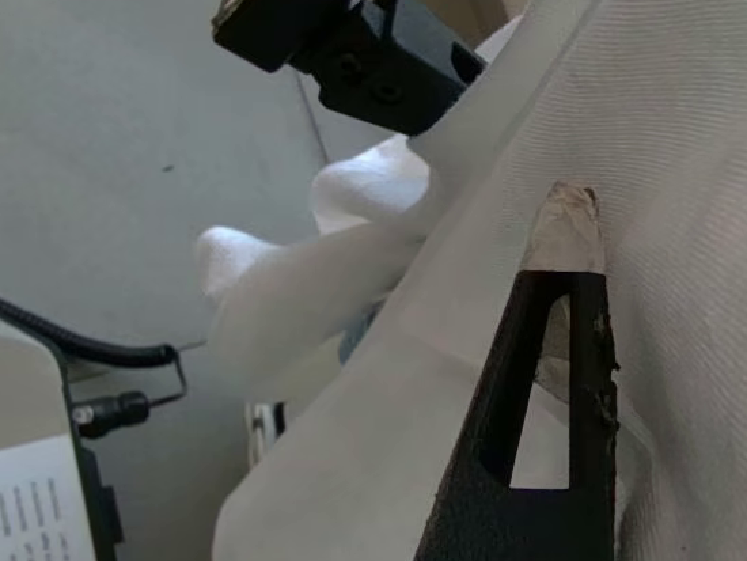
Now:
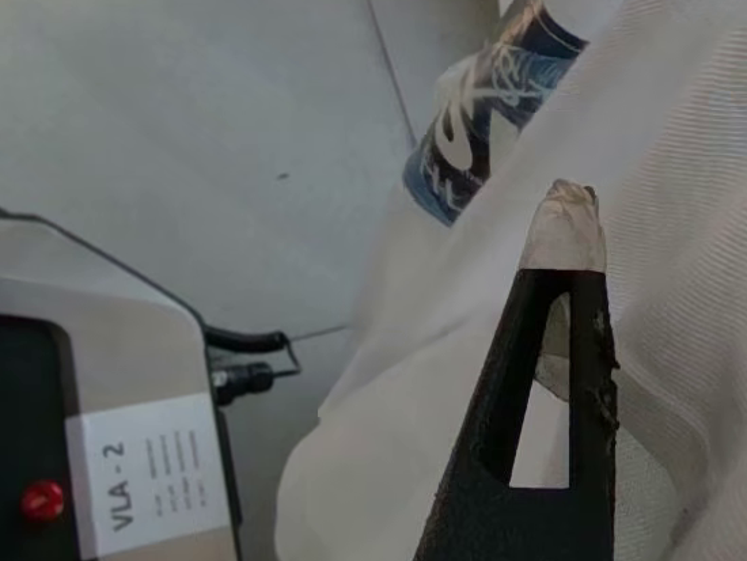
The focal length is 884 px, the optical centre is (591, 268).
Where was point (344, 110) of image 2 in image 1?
[237, 92]
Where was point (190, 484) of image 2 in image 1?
[51, 538]
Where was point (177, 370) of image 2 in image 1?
[31, 410]
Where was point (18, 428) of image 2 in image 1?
out of view
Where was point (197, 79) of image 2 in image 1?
[67, 63]
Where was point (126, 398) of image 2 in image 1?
out of view
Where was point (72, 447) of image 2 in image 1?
out of view
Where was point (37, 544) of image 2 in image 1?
out of view
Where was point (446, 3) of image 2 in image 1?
out of view
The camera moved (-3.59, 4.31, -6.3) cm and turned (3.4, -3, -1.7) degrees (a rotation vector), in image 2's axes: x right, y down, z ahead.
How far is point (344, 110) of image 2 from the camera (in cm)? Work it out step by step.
Match in image 1: (237, 92)
Lens distortion: small
Without the rotation = (237, 92) rotated by (-3.4, 3, 1.7) degrees = (297, 139)
Disparity in x = 297 - 344 = -47 px
Pixels from centre = 297 - 591 = -294 px
Depth = (focal length * move right - pixels from centre * move ahead) / disparity = (884 * (-3.59) - (-294) * (-6.3)) / (-47) = (-3173.56 - 1852.2) / (-47) = -5025.76 / (-47) = 106.9 cm
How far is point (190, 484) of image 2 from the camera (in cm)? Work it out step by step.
Match in image 1: (51, 538)
Lens distortion: too large to triangulate
Depth: about 64.3 cm
